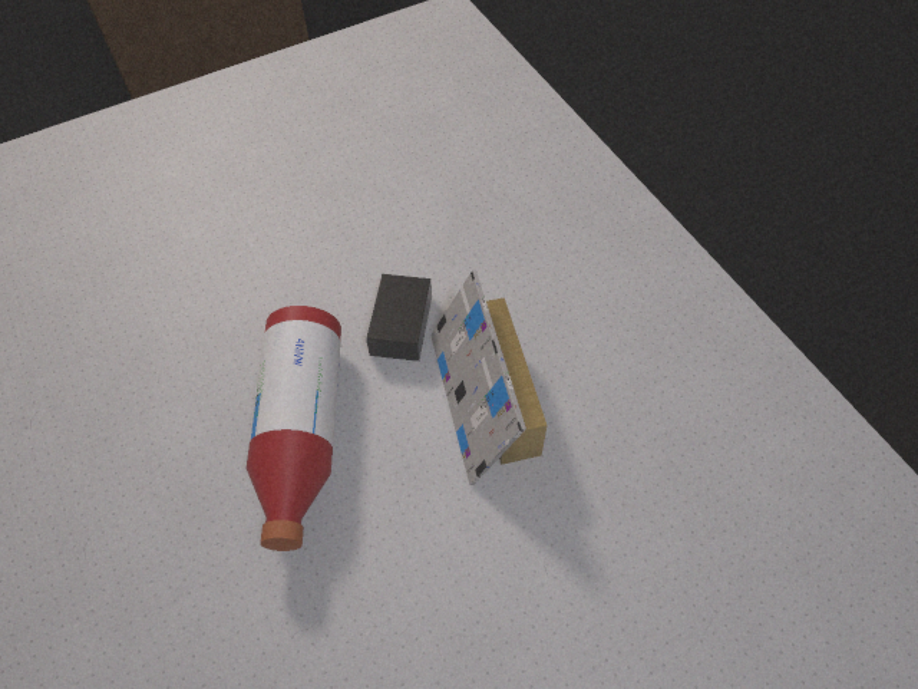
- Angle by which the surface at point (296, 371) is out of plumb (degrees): 81°
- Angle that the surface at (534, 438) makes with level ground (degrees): 90°
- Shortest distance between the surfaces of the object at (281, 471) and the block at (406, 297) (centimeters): 2 cm
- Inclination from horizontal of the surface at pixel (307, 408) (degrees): 30°
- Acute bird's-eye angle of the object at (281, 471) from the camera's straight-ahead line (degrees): 0°
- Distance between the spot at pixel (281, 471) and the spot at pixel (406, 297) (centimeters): 20 cm
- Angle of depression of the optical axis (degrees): 57°
